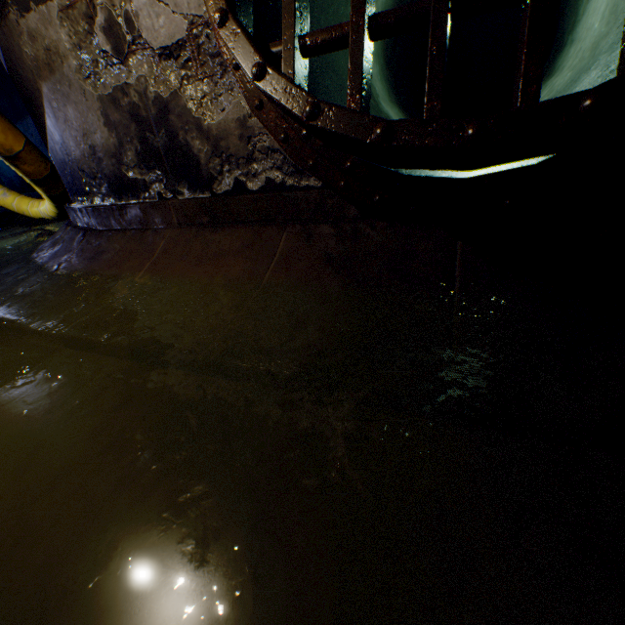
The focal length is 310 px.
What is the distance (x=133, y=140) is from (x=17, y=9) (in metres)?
1.29

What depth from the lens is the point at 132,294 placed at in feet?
8.18

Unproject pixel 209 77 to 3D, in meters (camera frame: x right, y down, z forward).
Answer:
(-0.77, -1.76, 2.35)

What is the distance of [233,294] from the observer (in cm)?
220

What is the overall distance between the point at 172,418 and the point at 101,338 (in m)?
0.94

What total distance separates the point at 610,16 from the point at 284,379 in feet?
15.7

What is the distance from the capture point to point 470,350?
1427 millimetres

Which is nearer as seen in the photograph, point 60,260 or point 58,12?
point 58,12

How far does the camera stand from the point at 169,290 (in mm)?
2426

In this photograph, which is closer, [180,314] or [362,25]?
[362,25]

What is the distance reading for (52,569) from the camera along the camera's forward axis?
3.25ft

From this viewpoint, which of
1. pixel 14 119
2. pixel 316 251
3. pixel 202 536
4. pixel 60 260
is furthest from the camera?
pixel 14 119

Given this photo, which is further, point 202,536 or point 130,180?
point 130,180

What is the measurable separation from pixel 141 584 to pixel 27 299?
2.92 metres

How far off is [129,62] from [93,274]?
5.94ft

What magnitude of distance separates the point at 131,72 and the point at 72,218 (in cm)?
230

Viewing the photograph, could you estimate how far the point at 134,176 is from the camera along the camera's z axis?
3.08 meters

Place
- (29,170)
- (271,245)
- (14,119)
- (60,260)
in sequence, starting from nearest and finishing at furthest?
(271,245)
(60,260)
(29,170)
(14,119)

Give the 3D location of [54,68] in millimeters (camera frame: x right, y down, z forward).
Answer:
(-2307, -2176, 2791)

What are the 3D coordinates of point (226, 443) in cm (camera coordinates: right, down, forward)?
(-37, 56, 133)

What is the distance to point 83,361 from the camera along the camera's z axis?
2.04 metres

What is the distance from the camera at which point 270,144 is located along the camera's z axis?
243 cm

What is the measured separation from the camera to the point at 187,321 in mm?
2029
